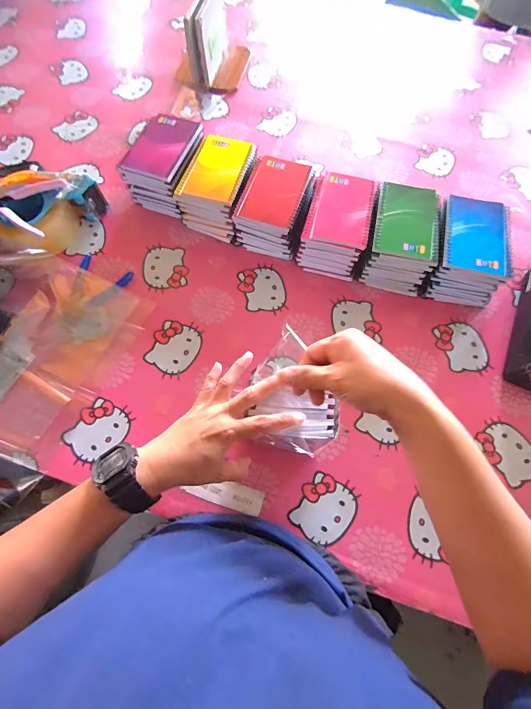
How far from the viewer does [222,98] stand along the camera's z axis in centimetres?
70.6

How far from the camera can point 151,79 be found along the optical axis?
72.3 centimetres

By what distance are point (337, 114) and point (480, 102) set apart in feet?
1.015

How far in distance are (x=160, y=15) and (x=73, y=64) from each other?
0.821 feet

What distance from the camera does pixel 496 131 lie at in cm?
69.0

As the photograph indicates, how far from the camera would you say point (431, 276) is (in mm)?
516

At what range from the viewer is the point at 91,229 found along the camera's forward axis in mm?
582

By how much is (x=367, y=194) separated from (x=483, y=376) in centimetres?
32.4

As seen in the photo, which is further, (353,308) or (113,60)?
(113,60)

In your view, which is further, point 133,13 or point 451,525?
point 133,13

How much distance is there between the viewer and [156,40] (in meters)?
0.762

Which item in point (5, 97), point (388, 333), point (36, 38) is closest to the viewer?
point (388, 333)

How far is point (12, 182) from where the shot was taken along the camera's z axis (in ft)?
1.786

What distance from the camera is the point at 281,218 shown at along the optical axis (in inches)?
20.06

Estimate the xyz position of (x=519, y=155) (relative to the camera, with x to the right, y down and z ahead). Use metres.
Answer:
(0.494, -0.386, 0.664)

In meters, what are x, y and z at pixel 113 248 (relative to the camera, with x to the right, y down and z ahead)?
(-0.255, -0.178, 0.573)

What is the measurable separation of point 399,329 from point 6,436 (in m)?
0.576

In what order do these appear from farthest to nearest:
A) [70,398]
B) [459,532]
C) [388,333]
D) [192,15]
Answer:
[192,15] > [388,333] > [70,398] > [459,532]

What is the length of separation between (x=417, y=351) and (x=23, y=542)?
51.7 cm

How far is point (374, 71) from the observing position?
2.568ft

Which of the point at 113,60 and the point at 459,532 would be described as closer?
the point at 459,532

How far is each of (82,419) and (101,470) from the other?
0.195 metres

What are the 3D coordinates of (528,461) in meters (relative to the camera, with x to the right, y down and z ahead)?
(0.357, 0.145, 0.463)
